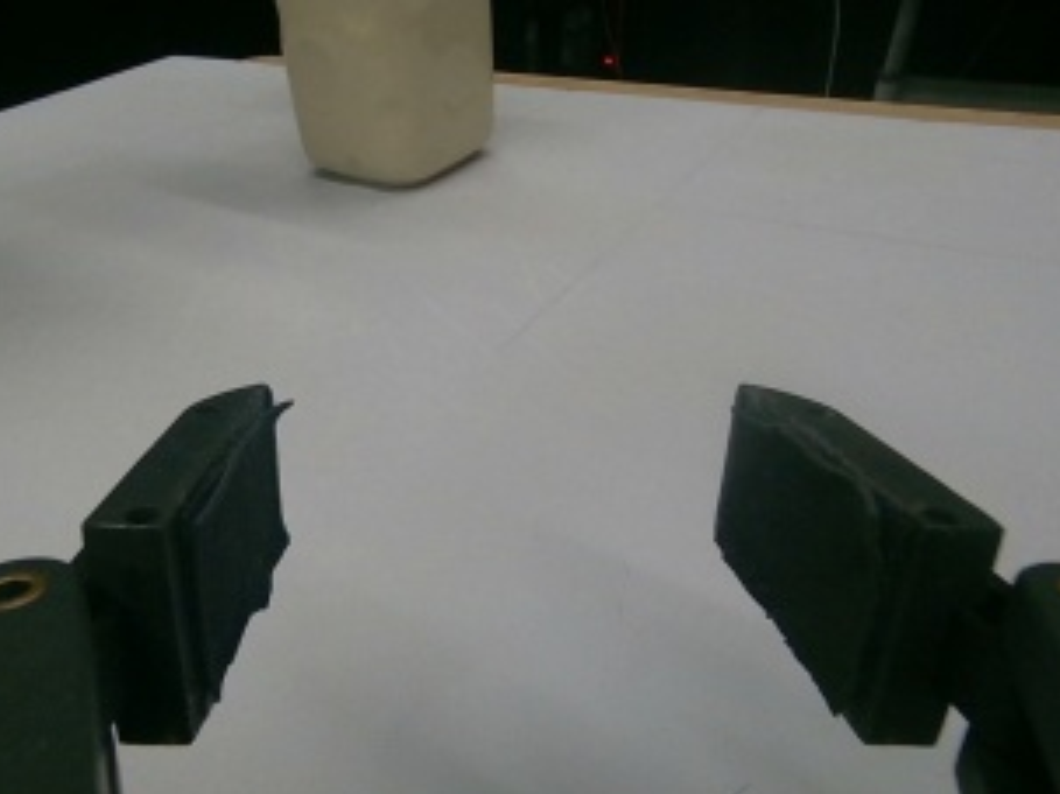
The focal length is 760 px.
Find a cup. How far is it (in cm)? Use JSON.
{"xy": [390, 85], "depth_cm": 32.8}
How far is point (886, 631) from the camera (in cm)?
7.2
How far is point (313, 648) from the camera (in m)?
0.159
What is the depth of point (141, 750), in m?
0.143
